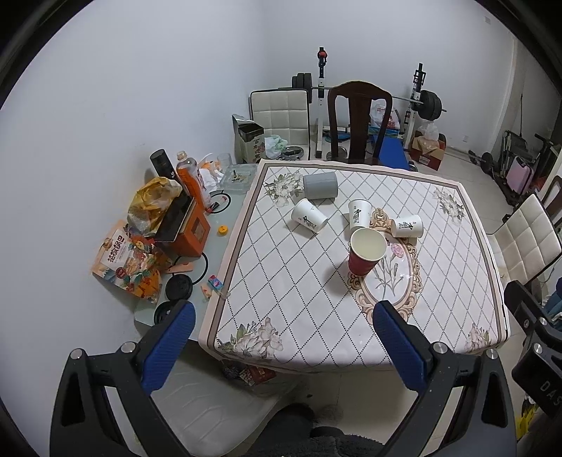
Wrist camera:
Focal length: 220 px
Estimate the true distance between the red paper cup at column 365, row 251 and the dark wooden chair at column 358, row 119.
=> 1.10 m
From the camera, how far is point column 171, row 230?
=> 0.52 m
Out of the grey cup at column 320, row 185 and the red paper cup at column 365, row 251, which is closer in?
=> The red paper cup
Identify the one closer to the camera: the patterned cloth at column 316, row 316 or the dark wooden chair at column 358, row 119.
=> The patterned cloth
